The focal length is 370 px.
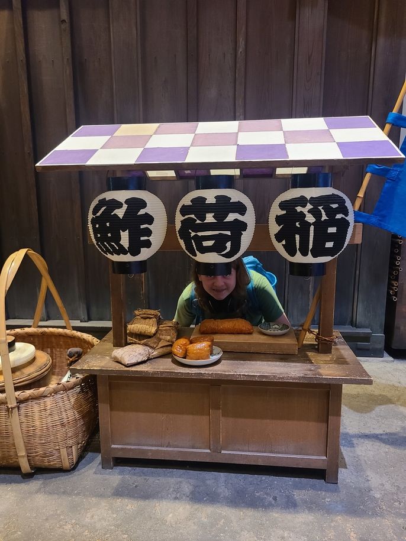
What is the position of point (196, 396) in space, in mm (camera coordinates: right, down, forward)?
(-42, 843, 2459)

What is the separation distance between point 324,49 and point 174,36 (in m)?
1.68

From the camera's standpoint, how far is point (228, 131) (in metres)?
2.41

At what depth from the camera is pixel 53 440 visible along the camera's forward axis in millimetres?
2408

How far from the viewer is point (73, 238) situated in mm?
4664

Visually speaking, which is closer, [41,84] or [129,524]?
[129,524]

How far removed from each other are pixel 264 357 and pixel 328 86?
3405mm

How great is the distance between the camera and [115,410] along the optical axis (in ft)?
8.35

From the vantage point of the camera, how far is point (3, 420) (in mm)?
2332

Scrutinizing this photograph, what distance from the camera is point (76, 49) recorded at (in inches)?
170

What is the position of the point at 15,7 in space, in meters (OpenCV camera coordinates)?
(-2.12, -2.98, 4.16)

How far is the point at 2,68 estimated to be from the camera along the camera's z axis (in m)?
4.39

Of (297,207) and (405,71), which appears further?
(405,71)

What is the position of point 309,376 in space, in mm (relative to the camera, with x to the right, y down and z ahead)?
(648, 646, 2229)

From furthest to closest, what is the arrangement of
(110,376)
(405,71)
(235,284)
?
(405,71) > (235,284) > (110,376)

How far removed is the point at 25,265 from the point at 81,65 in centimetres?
255

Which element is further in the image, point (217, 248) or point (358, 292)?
point (358, 292)

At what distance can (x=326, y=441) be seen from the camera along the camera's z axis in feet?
7.82

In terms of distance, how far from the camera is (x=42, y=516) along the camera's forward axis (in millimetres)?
2158

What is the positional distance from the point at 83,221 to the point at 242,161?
123 inches

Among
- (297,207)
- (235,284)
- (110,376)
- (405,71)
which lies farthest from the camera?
(405,71)

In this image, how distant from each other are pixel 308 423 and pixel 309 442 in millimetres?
130

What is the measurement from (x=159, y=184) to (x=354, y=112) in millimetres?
2438
